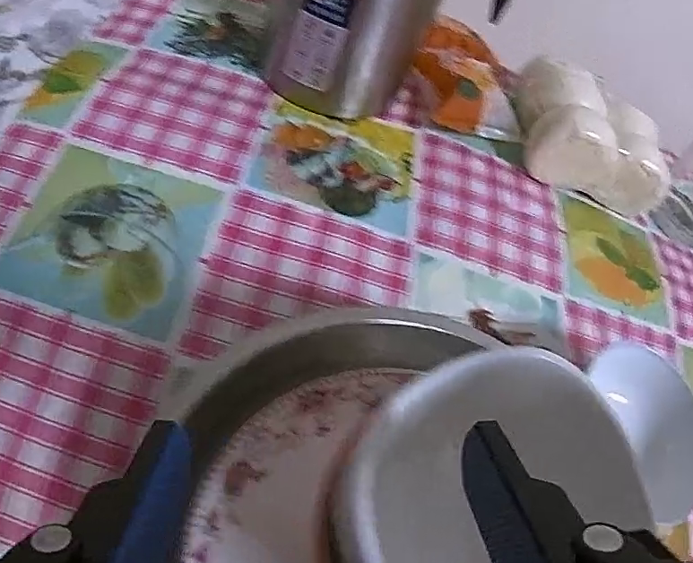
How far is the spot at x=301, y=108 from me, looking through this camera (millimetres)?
414
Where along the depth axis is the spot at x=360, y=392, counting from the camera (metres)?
0.238
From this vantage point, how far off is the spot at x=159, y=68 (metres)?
0.392
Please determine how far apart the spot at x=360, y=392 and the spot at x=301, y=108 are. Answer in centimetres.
25.7
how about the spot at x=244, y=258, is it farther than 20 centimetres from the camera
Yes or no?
yes
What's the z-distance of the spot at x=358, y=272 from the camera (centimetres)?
34.0
